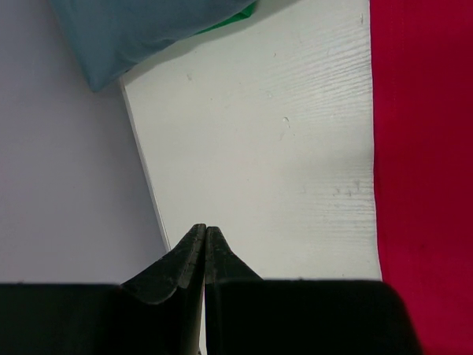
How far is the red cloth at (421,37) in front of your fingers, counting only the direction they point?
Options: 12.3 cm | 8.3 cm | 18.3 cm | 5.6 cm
12.3 cm
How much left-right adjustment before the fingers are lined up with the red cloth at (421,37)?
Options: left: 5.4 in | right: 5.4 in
right: 5.4 in
